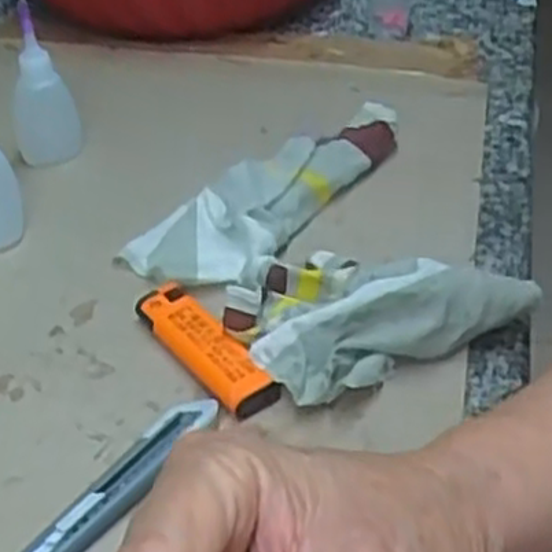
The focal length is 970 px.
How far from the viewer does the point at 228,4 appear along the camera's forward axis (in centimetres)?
65.8

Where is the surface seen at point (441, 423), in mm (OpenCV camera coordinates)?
(69, 62, 406)

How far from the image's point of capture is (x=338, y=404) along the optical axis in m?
0.395

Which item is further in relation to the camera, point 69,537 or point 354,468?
point 69,537

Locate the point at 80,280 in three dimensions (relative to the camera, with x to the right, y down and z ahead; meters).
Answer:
(-0.095, 0.002, 0.468)

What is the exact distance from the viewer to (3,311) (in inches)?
17.62

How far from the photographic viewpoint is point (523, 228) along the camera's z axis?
51.2 centimetres

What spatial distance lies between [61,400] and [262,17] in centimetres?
37.5

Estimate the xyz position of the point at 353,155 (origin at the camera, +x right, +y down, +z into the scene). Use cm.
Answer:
(4.1, -6.4, 51.9)

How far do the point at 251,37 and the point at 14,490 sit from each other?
406 mm

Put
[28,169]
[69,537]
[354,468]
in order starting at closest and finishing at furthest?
[354,468] → [69,537] → [28,169]

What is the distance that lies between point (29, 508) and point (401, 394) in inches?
6.20

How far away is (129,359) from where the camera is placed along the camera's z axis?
0.423 meters

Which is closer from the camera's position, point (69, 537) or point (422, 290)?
point (69, 537)

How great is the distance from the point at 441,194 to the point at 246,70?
0.155m

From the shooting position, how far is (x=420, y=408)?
16.00 inches

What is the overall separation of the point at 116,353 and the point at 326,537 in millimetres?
229

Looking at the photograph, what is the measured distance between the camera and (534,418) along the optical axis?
0.288 meters

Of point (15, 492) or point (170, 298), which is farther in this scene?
point (170, 298)

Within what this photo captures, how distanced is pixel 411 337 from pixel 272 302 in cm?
6.6

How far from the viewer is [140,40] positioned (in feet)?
2.202

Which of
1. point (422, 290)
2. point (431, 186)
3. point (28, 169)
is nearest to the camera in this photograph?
point (422, 290)

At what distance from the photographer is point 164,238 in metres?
0.476
